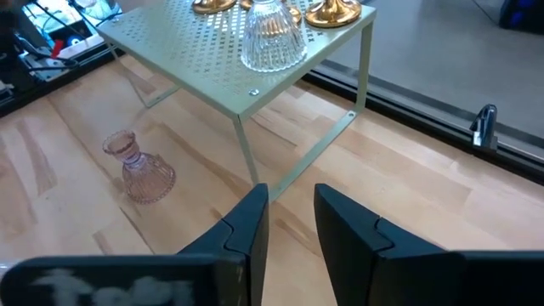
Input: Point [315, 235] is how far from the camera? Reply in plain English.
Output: The camera sees point [315, 235] at a depth of 31.4 centimeters.
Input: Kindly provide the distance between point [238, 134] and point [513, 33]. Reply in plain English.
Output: Measured point to point, point [238, 134] and point [513, 33] are 253.2 centimeters apart.
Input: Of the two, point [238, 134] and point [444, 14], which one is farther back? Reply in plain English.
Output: Comparing point [238, 134] with point [444, 14], the object at greater depth is point [444, 14].
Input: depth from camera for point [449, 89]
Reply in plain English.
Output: The estimated depth of point [449, 89] from the camera is 165.9 centimeters.
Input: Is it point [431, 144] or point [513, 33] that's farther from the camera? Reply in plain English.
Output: Between point [431, 144] and point [513, 33], the object deeper in the scene is point [513, 33].
